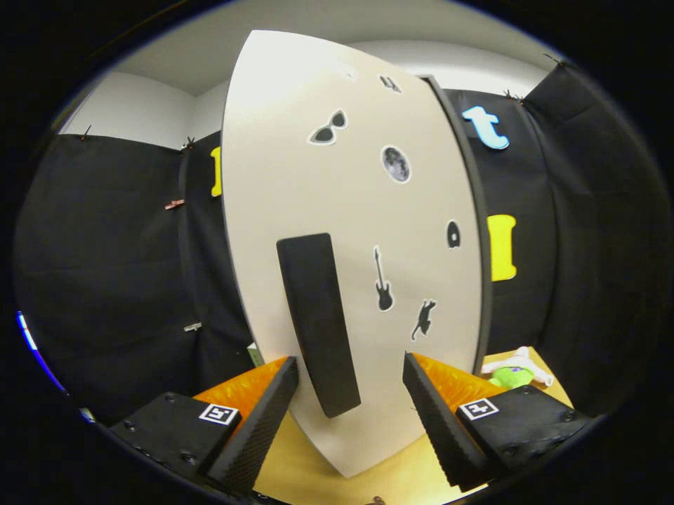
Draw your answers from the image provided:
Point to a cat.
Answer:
(423,318)

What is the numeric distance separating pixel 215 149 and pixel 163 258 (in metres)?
0.605

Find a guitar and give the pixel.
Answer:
[381, 285]

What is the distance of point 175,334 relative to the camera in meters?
0.755

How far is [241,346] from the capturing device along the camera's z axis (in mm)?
939

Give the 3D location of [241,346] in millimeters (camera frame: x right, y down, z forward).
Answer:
(-461, 500, 939)

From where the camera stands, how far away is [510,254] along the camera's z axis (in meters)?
0.749

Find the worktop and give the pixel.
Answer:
(385, 483)

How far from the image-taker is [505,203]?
731 mm

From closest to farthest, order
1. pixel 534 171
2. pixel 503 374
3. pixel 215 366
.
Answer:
pixel 503 374
pixel 534 171
pixel 215 366

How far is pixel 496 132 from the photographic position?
0.691 m

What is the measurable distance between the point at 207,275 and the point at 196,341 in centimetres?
35.8

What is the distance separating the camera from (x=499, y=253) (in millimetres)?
764

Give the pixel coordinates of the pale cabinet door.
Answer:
[342,210]

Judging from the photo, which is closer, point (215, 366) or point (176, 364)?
point (176, 364)

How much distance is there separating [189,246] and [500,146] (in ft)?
4.756

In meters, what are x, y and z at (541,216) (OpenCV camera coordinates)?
(0.869, -0.193, 0.682)

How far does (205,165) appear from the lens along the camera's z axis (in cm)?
87.5

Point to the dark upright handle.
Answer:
(318, 322)

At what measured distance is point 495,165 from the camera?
72.1 centimetres

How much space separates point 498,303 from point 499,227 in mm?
368

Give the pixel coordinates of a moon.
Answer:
(396, 163)

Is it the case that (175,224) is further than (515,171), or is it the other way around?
(175,224)
